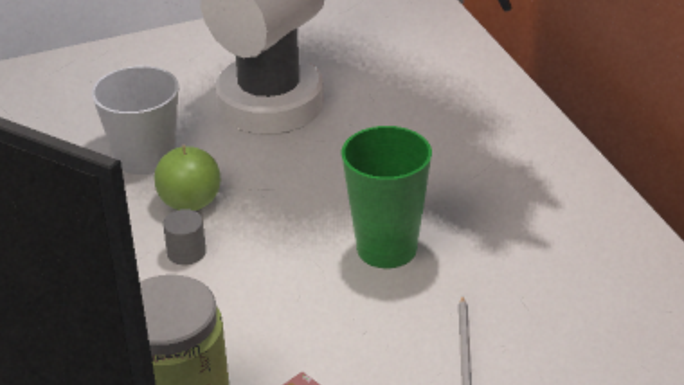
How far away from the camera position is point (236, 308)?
3.841ft

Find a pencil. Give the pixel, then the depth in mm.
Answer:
(465, 362), 1100 mm

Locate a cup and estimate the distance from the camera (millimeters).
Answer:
[386, 198], 1145 millimeters

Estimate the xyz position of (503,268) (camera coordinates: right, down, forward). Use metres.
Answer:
(0.149, 0.071, 1.204)

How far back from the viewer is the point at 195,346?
98.3cm

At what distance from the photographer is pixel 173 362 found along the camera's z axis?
979 millimetres

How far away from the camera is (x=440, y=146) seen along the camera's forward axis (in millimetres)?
1358

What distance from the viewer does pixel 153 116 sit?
128.0 cm

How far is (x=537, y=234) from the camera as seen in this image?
1241 mm

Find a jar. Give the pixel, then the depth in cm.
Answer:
(188, 358), 98.2 cm

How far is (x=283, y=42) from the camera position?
1343 mm

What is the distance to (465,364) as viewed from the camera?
1.098 metres
